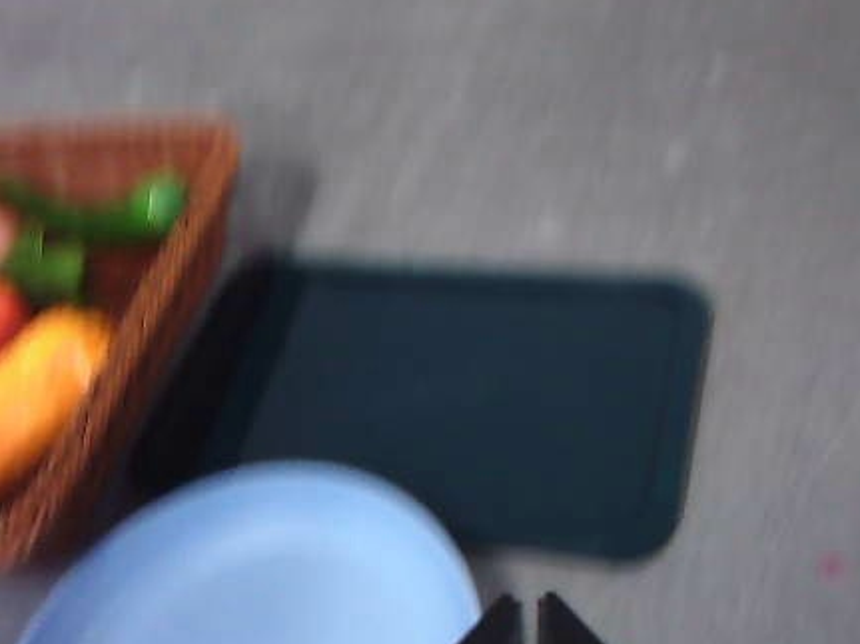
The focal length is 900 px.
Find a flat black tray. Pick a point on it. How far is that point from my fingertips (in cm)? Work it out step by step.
Where the fingertips would meet: at (531, 619), depth: about 12.3 cm
Flat black tray: at (471, 407), depth: about 42.9 cm
Forward = object depth - fingertip depth = 42.9 - 12.3 = 30.6 cm
Right of the fingertips: about -2.6 cm
Down from the fingertips: about -2.8 cm
Total distance = sqrt(forward^2 + right^2 + down^2) = sqrt(30.6^2 + (-2.6)^2 + (-2.8)^2) = 30.8 cm
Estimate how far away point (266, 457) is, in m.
0.432
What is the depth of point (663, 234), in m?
0.481
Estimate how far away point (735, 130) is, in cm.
52.1
